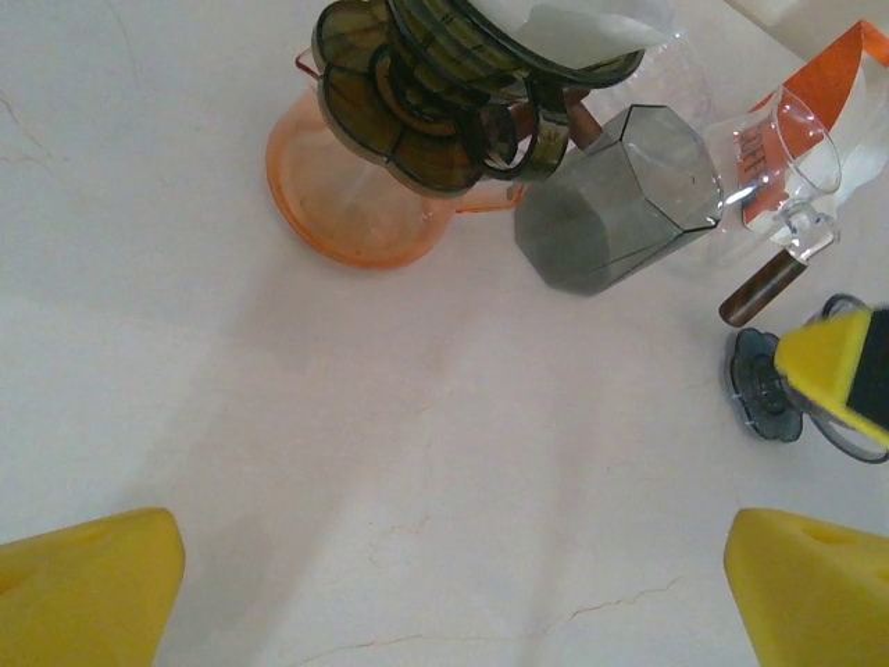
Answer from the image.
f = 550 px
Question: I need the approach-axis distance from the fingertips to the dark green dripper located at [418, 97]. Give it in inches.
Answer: 5.9 inches.

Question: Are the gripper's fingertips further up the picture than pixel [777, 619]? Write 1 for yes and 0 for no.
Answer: 1.

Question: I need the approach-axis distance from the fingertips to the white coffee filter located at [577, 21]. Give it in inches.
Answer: 4.0 inches.

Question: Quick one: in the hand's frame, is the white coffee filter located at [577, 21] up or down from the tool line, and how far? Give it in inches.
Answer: Up 3.3 inches.

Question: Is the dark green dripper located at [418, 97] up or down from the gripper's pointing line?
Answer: Up.

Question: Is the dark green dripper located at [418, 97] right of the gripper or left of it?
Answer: Left.

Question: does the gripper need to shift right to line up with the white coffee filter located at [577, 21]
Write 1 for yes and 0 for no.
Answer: 1

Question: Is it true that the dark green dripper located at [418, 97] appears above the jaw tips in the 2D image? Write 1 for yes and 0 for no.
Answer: 1.

